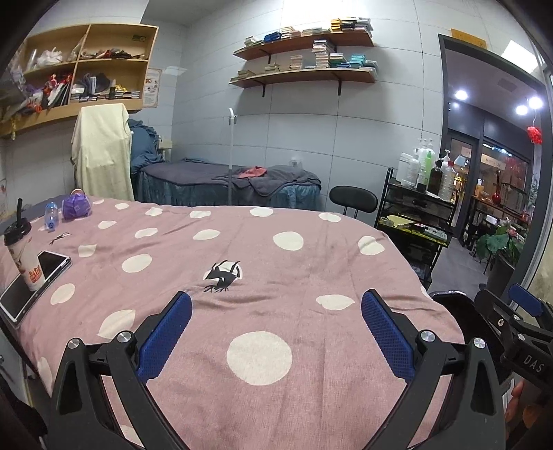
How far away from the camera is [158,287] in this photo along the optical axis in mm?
308

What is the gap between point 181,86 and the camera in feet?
7.25

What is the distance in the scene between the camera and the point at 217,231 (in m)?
0.52

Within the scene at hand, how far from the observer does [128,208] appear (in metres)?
0.69

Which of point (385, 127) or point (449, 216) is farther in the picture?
point (385, 127)

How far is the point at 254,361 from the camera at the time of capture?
7.50 inches

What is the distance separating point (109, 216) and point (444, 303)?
1.08 meters

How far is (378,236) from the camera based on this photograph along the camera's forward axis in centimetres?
50.8

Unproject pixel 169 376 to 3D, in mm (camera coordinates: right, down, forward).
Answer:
(-111, 147, 159)

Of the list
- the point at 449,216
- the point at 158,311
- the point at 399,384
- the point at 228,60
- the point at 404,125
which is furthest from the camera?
the point at 228,60

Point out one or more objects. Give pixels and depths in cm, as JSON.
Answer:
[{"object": "pink dotted bed", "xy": [277, 270], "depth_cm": 39.3}]

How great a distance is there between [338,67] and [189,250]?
138.3cm

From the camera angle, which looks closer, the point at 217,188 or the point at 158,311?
the point at 158,311

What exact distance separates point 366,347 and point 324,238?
0.32 m

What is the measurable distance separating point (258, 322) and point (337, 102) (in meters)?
1.52

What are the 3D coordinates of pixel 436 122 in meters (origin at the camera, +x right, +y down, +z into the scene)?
(0.996, -0.691, 0.921)

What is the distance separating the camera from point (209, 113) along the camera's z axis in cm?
202.0

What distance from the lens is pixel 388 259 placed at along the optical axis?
411 millimetres
